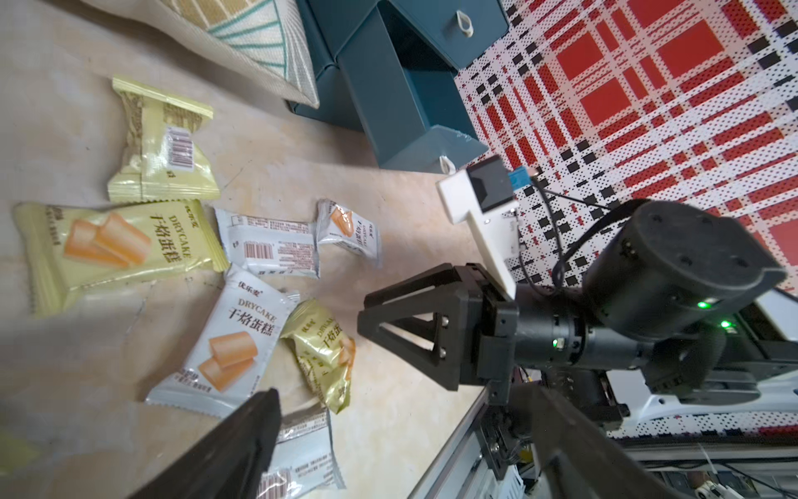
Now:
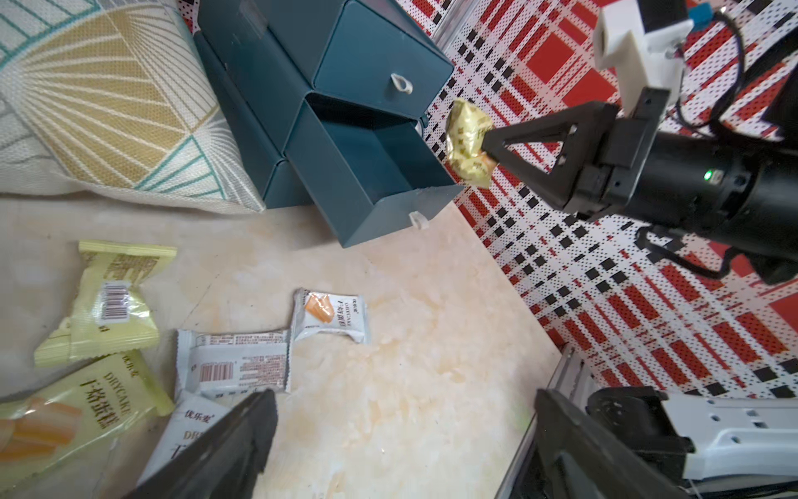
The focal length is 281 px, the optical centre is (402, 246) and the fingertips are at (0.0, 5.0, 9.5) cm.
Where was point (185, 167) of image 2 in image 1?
[262, 28]
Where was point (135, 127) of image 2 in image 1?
out of view
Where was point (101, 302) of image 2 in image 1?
[167, 146]
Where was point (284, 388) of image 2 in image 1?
[316, 273]
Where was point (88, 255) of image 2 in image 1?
[131, 95]
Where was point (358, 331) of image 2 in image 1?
[372, 253]
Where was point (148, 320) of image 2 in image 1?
[210, 175]
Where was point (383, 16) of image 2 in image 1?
out of view
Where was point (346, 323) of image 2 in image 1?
[362, 243]
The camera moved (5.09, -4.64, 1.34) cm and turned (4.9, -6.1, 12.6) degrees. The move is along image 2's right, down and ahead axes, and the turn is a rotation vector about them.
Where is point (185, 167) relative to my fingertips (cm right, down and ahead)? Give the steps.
In image 1: (262, 28)
Lens distortion: small
Corrected for the turn = (262, 28) rotated by (-4.9, 6.1, -12.6) degrees = (267, 102)
Shift in x = 267 - 185 = 82 px
Pixels from centre = 267 - 402 = -135 px
Depth = (focal length · move right - pixels from centre · move ahead) / shift = (281 · 5.09 - (-135) · 1.34) / 82 = (1430.29 - (-180.9)) / 82 = 1611.19 / 82 = 19.6 cm
Right of the camera ≈ -15.2 cm
Down from the camera ≈ -5.2 cm
Offset = (right, down, depth) - fingertips = (-15.2, -5.2, 19.6) - (0.0, 5.0, 9.5) = (-15.2, -10.2, 10.1) cm
Would closing now pinch that exact spot? no
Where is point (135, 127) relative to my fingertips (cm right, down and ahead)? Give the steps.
In image 1: out of view, so can't triangulate
Depth ≈ 17.3 cm
Right of the camera ≈ -16.6 cm
Down from the camera ≈ -6.9 cm
Offset = (right, down, depth) - fingertips = (-16.6, -6.9, 17.3) - (0.0, 5.0, 9.5) = (-16.6, -11.9, 7.8) cm
Would closing now pinch that exact spot? no
